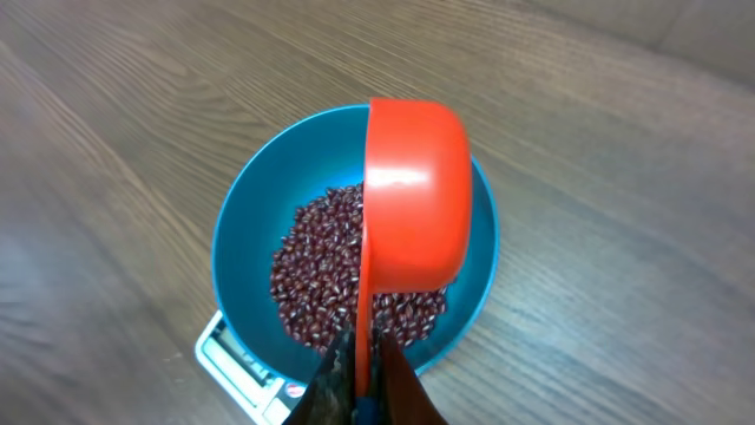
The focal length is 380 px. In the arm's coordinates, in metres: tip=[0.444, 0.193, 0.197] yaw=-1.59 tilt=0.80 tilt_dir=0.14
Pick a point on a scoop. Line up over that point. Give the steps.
Scoop: at (418, 161)
Spot straight below the gripper: (419, 353)
Error right in the picture ≈ 0.014 m
Error up in the picture ≈ 0.043 m
Picture right, in the arm's axes = (cos(yaw), sin(yaw)) = (cos(-1.59), sin(-1.59)) = (-0.019, -1.000)
Picture up, in the arm's axes = (-sin(yaw), cos(yaw)) = (1.000, -0.019)
Move = error right × picture right + error up × picture up = 0.014 × (-0.019, -1.000) + 0.043 × (1.000, -0.019) = (0.043, -0.015) m
Target = tip + move = (0.444, 0.193) + (0.043, -0.015) = (0.487, 0.178) m
Length of the move = √(0.043² + (-0.015)²) = 0.046 m
Lined up before the move (within 0.02 m)? 0.046 ≥ 0.02, so no
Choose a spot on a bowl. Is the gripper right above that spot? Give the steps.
Bowl: at (308, 161)
Spot straight below the gripper: (419, 353)
Error right in the picture ≈ -0.070 m
Error up in the picture ≈ 0.129 m
Picture right, in the arm's axes = (cos(yaw), sin(yaw)) = (cos(-1.59), sin(-1.59)) = (-0.019, -1.000)
Picture up, in the arm's axes = (-sin(yaw), cos(yaw)) = (1.000, -0.019)
Move = error right × picture right + error up × picture up = -0.070 × (-0.019, -1.000) + 0.129 × (1.000, -0.019) = (0.130, 0.068) m
Target = tip + move = (0.444, 0.193) + (0.130, 0.068) = (0.574, 0.261) m
Length of the move = √(0.130² + 0.068²) = 0.147 m
Lined up (within 0.02 m)? 0.147 ≥ 0.02, so no
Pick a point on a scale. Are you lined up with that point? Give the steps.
Scale: at (268, 396)
Spot straight below the gripper: (419, 353)
Error right in the picture ≈ -0.110 m
Error up in the picture ≈ -0.030 m
Picture right, in the arm's axes = (cos(yaw), sin(yaw)) = (cos(-1.59), sin(-1.59)) = (-0.019, -1.000)
Picture up, in the arm's axes = (-sin(yaw), cos(yaw)) = (1.000, -0.019)
Move = error right × picture right + error up × picture up = -0.110 × (-0.019, -1.000) + (-0.030) × (1.000, -0.019) = (-0.028, 0.111) m
Target = tip + move = (0.444, 0.193) + (-0.028, 0.111) = (0.416, 0.304) m
Length of the move = √((-0.028)² + 0.111²) = 0.114 m
Lined up (within 0.02 m)? 0.114 ≥ 0.02, so no
